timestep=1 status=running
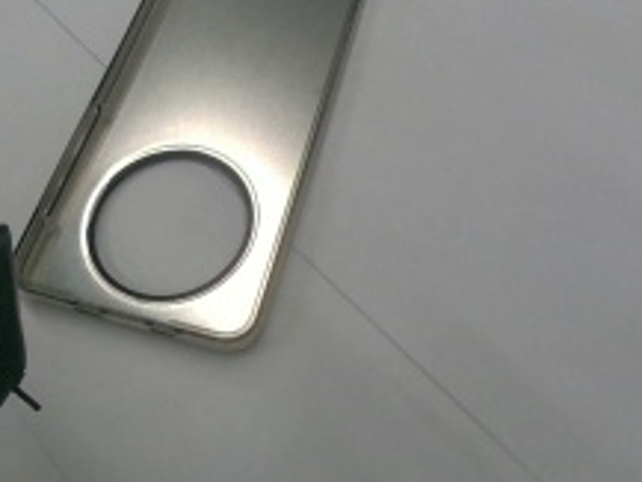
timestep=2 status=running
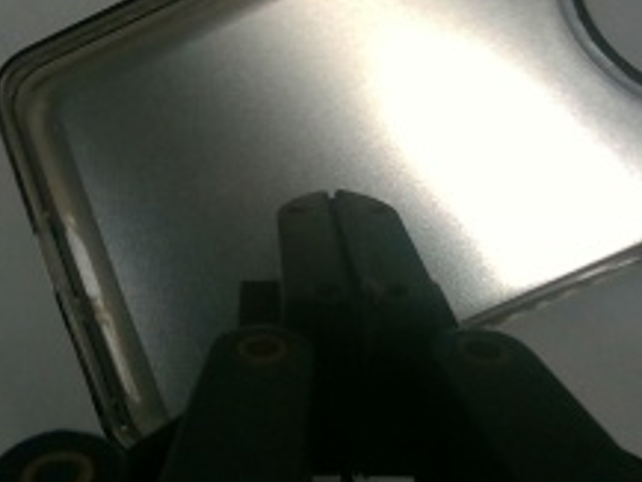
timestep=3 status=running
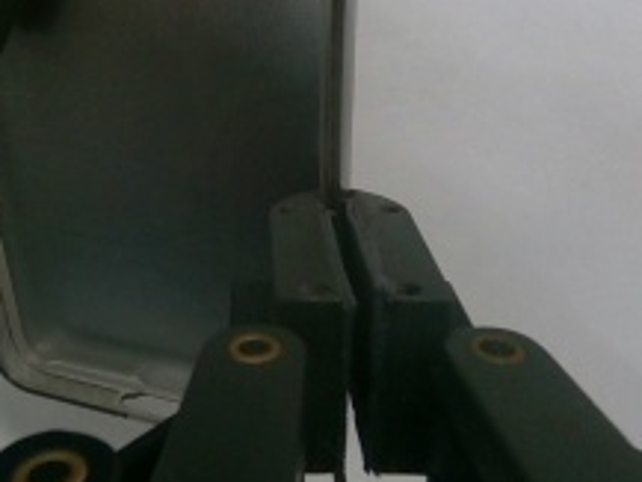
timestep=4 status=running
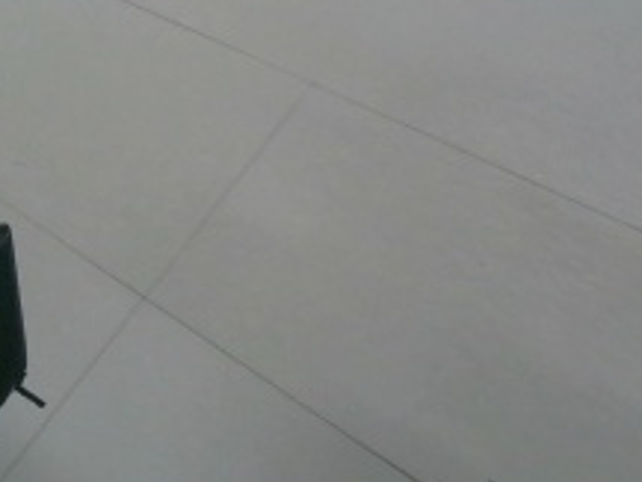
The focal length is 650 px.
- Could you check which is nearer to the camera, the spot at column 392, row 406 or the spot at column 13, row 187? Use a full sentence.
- Measured from the camera, the closer of the spot at column 392, row 406 and the spot at column 13, row 187 is the spot at column 392, row 406.
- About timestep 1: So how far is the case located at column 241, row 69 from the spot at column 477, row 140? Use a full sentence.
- The straight-line distance between the case located at column 241, row 69 and the spot at column 477, row 140 is 86 mm.
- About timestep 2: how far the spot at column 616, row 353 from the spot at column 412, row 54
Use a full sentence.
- distance from the spot at column 616, row 353 to the spot at column 412, row 54 is roughly 63 mm
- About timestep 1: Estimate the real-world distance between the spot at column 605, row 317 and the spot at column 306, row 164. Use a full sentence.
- The spot at column 605, row 317 and the spot at column 306, row 164 sit about 98 mm from each other.
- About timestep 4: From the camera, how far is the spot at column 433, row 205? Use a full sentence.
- The camera depth at the spot at column 433, row 205 is 201 mm.
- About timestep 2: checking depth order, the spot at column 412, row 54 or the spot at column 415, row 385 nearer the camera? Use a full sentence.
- Between the spot at column 412, row 54 and the spot at column 415, row 385, the lens is nearest to the spot at column 415, row 385.
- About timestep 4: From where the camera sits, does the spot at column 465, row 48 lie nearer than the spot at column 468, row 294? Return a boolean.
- False
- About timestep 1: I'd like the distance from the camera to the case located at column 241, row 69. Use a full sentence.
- In camera coordinates, the case located at column 241, row 69 has a depth of 227 mm.
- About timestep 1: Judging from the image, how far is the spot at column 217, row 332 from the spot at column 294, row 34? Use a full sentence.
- Going straight from the spot at column 217, row 332 to the spot at column 294, row 34 covers 113 mm.
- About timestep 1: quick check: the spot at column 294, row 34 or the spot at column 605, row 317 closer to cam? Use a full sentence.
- For the spot at column 294, row 34 versus the spot at column 605, row 317, closer to the camera is the spot at column 605, row 317.
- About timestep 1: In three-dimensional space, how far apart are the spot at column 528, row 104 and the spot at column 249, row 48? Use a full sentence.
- Measured point to point, the spot at column 528, row 104 and the spot at column 249, row 48 are 98 mm apart.
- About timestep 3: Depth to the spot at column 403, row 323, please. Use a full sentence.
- The range from the camera to the spot at column 403, row 323 is 75 mm.
